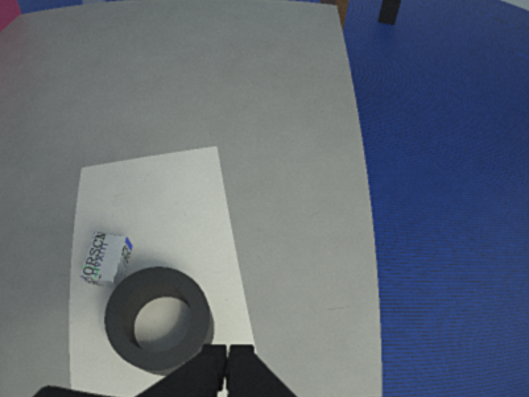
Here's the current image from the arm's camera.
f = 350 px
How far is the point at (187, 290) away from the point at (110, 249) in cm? 12.3 centimetres
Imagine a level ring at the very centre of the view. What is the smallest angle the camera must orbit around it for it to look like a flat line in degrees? 55 deg
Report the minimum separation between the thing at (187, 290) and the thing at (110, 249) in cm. 1.9 centimetres
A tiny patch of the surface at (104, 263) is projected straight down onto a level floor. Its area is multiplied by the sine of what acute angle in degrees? 90 deg
